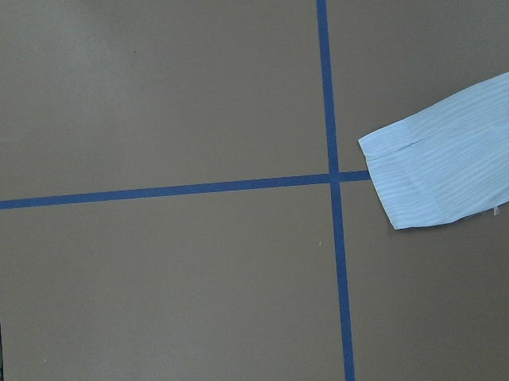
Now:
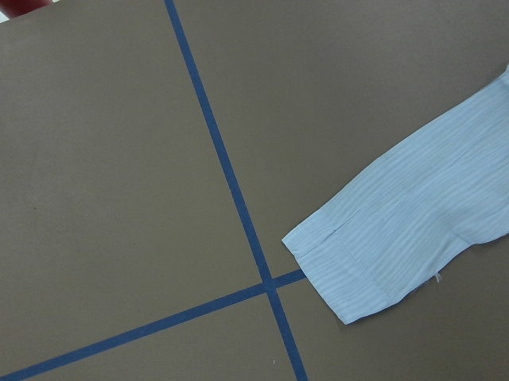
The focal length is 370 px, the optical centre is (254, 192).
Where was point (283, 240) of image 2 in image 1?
[359, 140]
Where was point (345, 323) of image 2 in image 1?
[395, 228]
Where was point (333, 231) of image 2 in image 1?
[410, 143]
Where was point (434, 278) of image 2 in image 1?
[492, 210]
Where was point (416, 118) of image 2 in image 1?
out of view
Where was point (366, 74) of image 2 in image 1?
out of view
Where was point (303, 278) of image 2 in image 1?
[368, 179]
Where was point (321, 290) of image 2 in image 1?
[382, 195]
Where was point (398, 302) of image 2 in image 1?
[451, 222]
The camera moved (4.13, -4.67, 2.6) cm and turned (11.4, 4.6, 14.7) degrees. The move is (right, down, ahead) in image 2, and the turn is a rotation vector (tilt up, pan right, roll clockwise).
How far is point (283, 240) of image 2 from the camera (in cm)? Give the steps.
Match in image 1: (359, 140)
Lens distortion: small
With the camera's turn undone = (359, 140) rotated by (-11.4, -4.6, -14.7) degrees = (320, 193)
Parallax in y = 193 - 240 = -47 px
Pixels from centre = 193 - 192 = 1 px
Depth = (focal length * move down - pixels from centre * move ahead) / parallax = (370 * (-4.67) - 1 * 2.6) / (-47) = (-1727.9 - 2.6) / (-47) = -1730.5 / (-47) = 36.8 cm
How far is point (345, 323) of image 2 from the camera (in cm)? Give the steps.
Match in image 1: (395, 228)
Lens distortion: small
With the camera's turn undone = (395, 228) rotated by (-11.4, -4.6, -14.7) degrees = (380, 268)
Parallax in y = 268 - 323 = -55 px
Pixels from centre = 268 - 192 = 76 px
Depth = (focal length * move down - pixels from centre * move ahead) / parallax = (370 * (-4.67) - 76 * 2.6) / (-55) = (-1727.9 - 197.6) / (-55) = -1925.5 / (-55) = 35.0 cm
